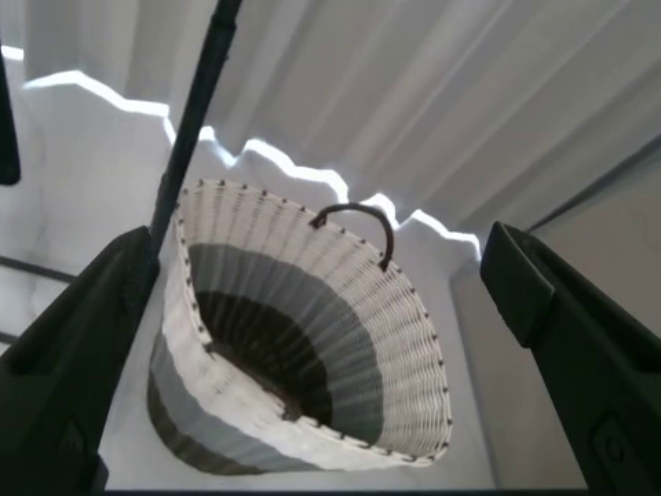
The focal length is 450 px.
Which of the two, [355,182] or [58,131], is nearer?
[58,131]

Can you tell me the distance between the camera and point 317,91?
131.1cm

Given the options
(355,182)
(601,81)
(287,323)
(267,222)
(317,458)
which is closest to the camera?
(317,458)

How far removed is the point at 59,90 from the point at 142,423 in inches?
37.73

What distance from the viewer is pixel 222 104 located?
1.320 meters

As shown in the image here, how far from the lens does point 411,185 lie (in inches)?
63.80

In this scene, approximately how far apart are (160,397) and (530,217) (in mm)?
1382

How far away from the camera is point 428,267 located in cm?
161.3

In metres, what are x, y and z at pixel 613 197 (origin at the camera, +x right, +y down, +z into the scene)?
(0.740, -0.133, 1.244)

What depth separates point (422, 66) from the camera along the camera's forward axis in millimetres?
1251

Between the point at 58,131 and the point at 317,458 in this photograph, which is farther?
the point at 58,131

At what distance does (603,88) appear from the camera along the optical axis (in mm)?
1300

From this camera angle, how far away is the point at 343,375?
2.936ft

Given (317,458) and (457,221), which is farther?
(457,221)

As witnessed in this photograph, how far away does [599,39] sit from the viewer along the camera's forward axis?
46.92 inches

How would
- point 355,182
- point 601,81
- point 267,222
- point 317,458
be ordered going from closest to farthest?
point 317,458, point 267,222, point 601,81, point 355,182

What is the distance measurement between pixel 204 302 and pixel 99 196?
1.454ft

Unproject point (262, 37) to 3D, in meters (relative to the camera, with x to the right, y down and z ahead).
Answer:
(-0.183, -0.558, 1.163)

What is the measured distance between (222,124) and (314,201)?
0.396m

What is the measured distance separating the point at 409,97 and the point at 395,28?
218 mm

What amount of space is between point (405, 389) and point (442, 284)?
2.899ft

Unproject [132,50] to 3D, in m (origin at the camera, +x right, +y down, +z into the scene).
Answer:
(-0.538, -0.539, 1.154)

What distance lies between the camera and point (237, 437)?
2.168ft
